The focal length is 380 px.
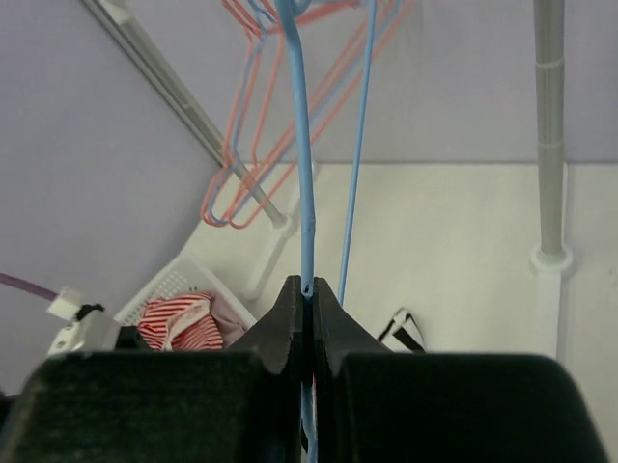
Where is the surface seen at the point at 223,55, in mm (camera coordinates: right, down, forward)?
(-182, -367, 765)

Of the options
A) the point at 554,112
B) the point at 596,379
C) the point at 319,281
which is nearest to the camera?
the point at 319,281

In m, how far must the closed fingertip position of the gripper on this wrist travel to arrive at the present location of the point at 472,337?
0.483

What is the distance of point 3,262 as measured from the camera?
2.296 ft

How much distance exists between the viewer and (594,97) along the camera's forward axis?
539 mm

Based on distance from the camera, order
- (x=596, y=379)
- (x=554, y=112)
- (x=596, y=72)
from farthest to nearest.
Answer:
(x=596, y=72) > (x=596, y=379) > (x=554, y=112)

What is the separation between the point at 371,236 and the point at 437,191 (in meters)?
0.157

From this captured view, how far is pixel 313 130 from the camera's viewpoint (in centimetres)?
84.4

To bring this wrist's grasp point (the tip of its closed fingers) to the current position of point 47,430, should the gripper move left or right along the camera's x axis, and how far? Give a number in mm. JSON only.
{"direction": "left", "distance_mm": 19}

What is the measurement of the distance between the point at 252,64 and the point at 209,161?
38.6 centimetres

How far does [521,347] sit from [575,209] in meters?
0.249

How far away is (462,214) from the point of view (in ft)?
2.233

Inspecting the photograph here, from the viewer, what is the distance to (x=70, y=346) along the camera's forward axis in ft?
0.882

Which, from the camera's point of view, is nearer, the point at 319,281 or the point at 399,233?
the point at 319,281

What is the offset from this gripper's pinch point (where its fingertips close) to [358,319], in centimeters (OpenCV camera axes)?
(8.0, 12.4, 49.7)

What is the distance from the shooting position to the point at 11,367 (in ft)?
2.398

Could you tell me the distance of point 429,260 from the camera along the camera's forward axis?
65.4cm

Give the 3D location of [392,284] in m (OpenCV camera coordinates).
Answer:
(0.139, 0.084, 0.659)

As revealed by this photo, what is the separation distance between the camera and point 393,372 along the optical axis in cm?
3.2

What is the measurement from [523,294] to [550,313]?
5.3 cm

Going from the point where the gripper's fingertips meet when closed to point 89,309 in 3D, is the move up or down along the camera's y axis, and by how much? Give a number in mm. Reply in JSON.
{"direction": "down", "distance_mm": 40}

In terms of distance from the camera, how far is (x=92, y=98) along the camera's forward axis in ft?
2.597

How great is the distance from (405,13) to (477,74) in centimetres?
14.6

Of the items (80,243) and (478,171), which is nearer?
(478,171)

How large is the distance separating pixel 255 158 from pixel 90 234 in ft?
1.415

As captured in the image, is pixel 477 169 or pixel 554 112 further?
pixel 477 169

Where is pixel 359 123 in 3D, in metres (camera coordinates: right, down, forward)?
(0.092, -0.221, 0.745)
